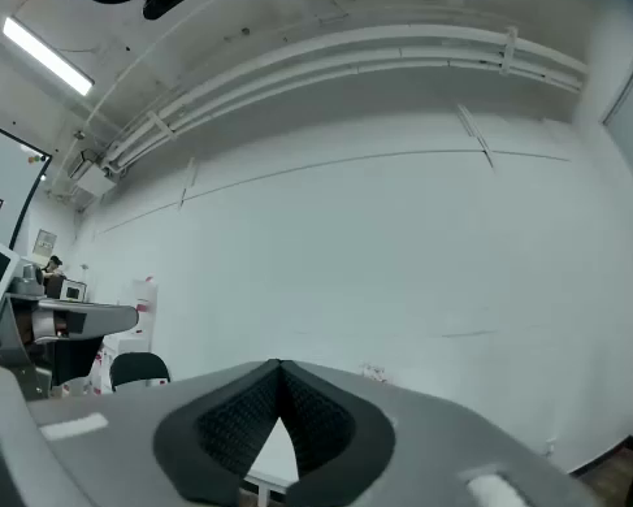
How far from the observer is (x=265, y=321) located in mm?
1004

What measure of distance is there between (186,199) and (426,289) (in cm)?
192.4

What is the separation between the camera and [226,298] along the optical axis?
1.10 meters

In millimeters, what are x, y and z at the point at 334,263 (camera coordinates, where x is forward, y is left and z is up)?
(1035, -96, -50)

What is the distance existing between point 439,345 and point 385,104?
5.491 feet

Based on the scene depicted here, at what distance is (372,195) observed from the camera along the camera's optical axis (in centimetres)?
111.5

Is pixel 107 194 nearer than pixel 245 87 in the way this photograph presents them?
No

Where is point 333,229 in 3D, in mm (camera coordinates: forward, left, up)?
(1099, -95, 133)

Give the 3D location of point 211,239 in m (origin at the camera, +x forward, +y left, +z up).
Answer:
(1.285, 0.752, 0.108)

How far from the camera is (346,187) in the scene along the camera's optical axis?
3.836ft

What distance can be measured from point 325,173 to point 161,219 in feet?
5.19

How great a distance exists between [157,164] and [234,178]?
1.63 meters

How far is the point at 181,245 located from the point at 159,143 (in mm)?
1181

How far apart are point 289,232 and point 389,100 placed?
1.37m

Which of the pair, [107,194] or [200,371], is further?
[107,194]

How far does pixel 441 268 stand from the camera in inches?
35.71

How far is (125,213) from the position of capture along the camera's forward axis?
72.44 inches

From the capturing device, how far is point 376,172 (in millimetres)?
1161

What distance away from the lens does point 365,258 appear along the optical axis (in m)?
1.01

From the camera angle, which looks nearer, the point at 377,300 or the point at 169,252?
the point at 377,300

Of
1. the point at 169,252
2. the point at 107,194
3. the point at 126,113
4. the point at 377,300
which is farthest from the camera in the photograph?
the point at 107,194

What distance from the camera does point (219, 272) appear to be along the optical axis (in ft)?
3.86

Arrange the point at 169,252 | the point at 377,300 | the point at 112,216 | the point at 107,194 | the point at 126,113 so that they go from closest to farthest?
the point at 377,300
the point at 169,252
the point at 126,113
the point at 112,216
the point at 107,194
